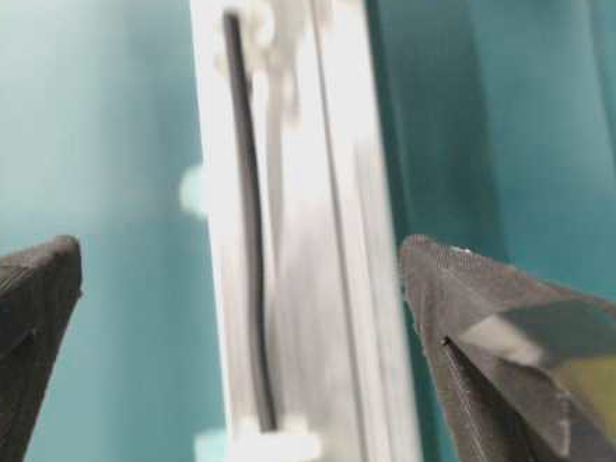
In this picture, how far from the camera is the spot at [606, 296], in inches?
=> Roughly 12.5 inches from the viewpoint.
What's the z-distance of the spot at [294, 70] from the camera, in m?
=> It's about 0.311 metres away.
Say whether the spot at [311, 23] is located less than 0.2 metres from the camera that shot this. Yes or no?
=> No.
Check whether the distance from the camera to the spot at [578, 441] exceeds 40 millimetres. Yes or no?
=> Yes.
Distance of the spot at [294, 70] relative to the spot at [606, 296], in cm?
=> My estimate is 13.2 centimetres.
